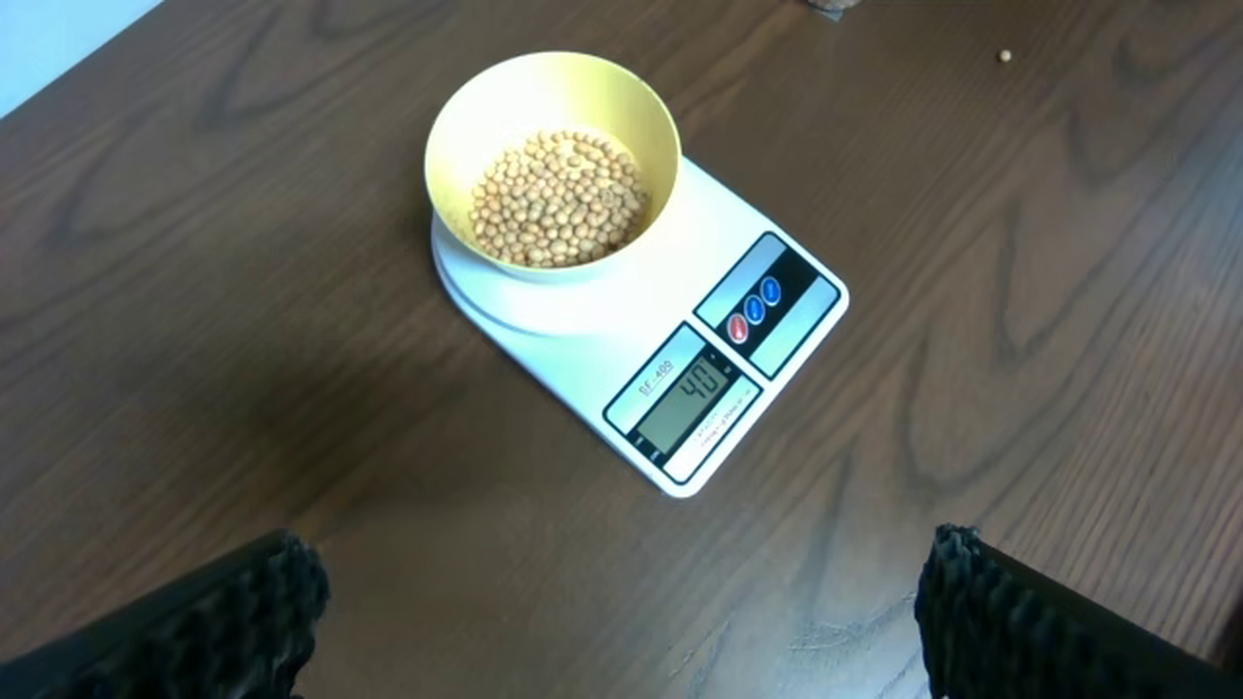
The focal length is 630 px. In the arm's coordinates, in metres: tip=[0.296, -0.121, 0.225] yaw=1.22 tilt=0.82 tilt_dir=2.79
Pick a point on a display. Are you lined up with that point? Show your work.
Display: pixel (684, 404)
Spot straight below the gripper: (622, 583)
Offset right in the picture: about 0.031 m
Offset up in the picture: about 0.086 m
Picture right, in the arm's axes = (cos(yaw), sin(yaw)) = (cos(1.22), sin(1.22)) = (0.344, 0.939)
Picture up, in the arm's axes = (-sin(yaw), cos(yaw)) = (-0.939, 0.344)
Move = offset right * picture right + offset up * picture up = 0.031 * (0.344, 0.939) + 0.086 * (-0.939, 0.344) = (-0.070, 0.059) m
Goal = tip + move = (0.296, -0.121) + (-0.070, 0.059) = (0.226, -0.062) m
Distance to move = sqrt((-0.070)^2 + 0.059^2) = 0.092 m
Lined up (within 0.02 m)? 0.092 >= 0.02, so no
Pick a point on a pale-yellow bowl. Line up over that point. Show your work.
Pale-yellow bowl: pixel (546, 90)
Spot straight below the gripper: (622, 583)
Offset right in the picture: about -0.041 m
Offset up in the picture: about 0.237 m
Picture right, in the arm's axes = (cos(yaw), sin(yaw)) = (cos(1.22), sin(1.22)) = (0.344, 0.939)
Picture up, in the arm's axes = (-sin(yaw), cos(yaw)) = (-0.939, 0.344)
Move = offset right * picture right + offset up * picture up = -0.041 * (0.344, 0.939) + 0.237 * (-0.939, 0.344) = (-0.237, 0.043) m
Goal = tip + move = (0.296, -0.121) + (-0.237, 0.043) = (0.059, -0.078) m
Distance to move = sqrt((-0.237)^2 + 0.043^2) = 0.241 m
Already lined up (within 0.02 m)? 0.241 >= 0.02, so no
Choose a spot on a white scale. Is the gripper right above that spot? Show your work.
White scale: pixel (667, 346)
Spot straight below the gripper: (622, 583)
Offset right in the picture: about 0.023 m
Offset up in the picture: about 0.116 m
Picture right, in the arm's axes = (cos(yaw), sin(yaw)) = (cos(1.22), sin(1.22)) = (0.344, 0.939)
Picture up, in the arm's axes = (-sin(yaw), cos(yaw)) = (-0.939, 0.344)
Move = offset right * picture right + offset up * picture up = 0.023 * (0.344, 0.939) + 0.116 * (-0.939, 0.344) = (-0.101, 0.062) m
Goal = tip + move = (0.296, -0.121) + (-0.101, 0.062) = (0.195, -0.059) m
Distance to move = sqrt((-0.101)^2 + 0.062^2) = 0.119 m
Lined up (within 0.02 m)? 0.119 >= 0.02, so no
